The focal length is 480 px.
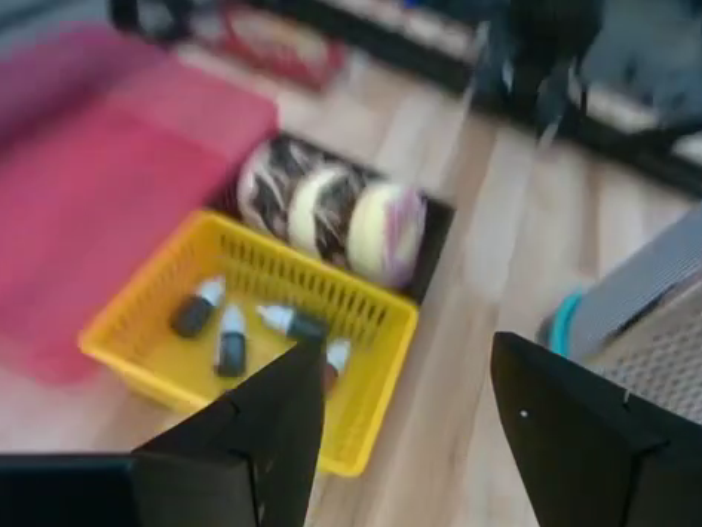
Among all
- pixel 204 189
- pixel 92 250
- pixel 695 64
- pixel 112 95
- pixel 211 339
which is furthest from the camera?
pixel 695 64

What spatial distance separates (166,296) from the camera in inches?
11.72

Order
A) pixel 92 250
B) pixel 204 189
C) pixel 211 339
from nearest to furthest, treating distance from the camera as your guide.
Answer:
pixel 211 339, pixel 92 250, pixel 204 189

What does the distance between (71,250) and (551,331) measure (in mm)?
353

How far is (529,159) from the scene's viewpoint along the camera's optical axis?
0.546m

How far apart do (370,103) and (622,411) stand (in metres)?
0.520

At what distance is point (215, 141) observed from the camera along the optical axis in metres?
0.431

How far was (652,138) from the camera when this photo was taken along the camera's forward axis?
54.5 cm

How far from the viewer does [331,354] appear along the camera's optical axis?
312mm

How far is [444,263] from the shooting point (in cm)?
41.1

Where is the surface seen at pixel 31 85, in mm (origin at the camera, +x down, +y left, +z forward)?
(-138, 247, 380)

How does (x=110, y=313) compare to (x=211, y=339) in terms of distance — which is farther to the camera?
(x=211, y=339)

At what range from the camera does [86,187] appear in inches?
14.85

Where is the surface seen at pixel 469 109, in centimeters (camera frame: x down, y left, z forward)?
(-18.9, -14.6, 58.5)

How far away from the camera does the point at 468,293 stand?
0.394 m

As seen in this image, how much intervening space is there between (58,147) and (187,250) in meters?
0.184

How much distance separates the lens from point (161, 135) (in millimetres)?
433

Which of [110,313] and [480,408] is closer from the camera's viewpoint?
[110,313]

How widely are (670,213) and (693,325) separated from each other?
1.142ft

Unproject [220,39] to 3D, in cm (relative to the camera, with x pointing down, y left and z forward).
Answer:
(-24.5, 14.2, 53.1)

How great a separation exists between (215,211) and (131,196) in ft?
0.337

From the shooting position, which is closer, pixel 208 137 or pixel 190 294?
pixel 190 294

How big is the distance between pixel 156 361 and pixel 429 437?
0.177 metres
